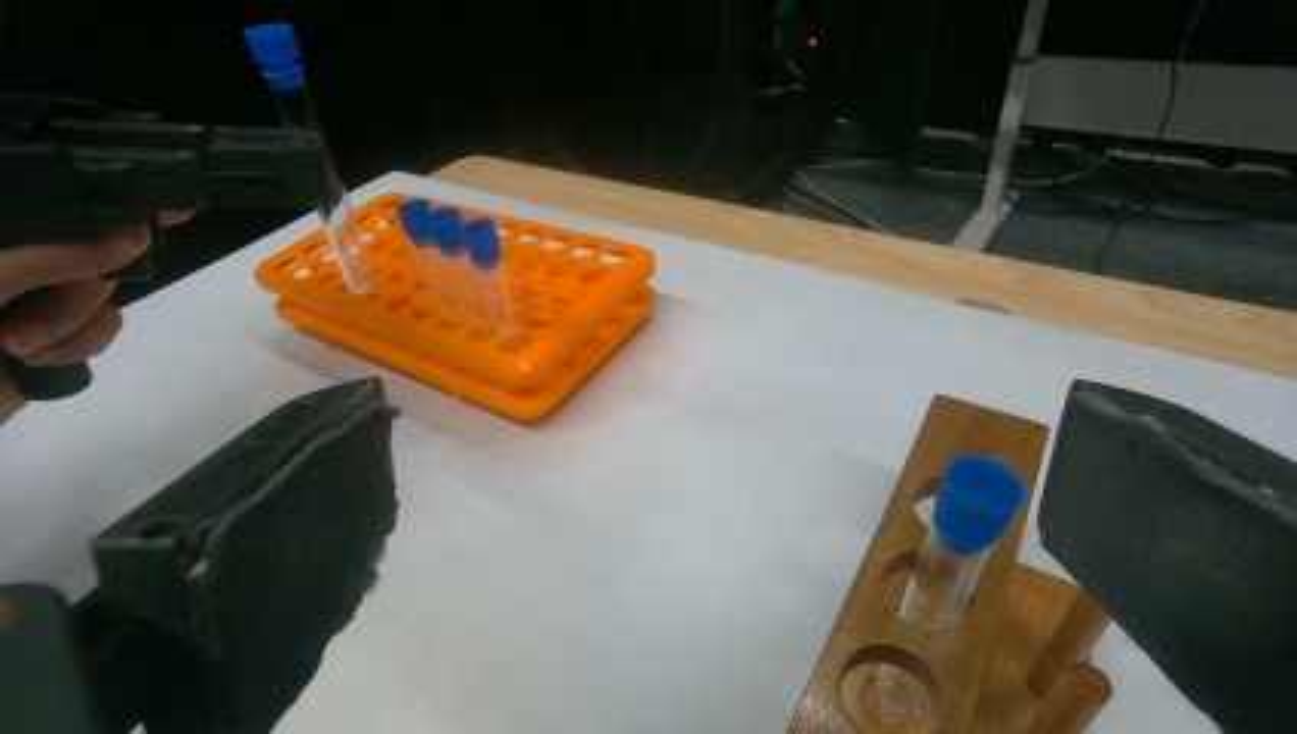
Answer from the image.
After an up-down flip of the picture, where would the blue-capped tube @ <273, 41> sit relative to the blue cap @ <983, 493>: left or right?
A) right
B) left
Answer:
B)
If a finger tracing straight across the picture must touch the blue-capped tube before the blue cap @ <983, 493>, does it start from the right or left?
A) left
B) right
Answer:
A)
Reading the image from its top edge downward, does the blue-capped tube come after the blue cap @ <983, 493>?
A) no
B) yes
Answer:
A)
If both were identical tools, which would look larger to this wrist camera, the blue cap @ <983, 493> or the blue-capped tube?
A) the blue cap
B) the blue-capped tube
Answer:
A)
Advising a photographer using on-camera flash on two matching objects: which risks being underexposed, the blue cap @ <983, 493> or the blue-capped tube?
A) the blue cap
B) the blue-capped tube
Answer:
B)
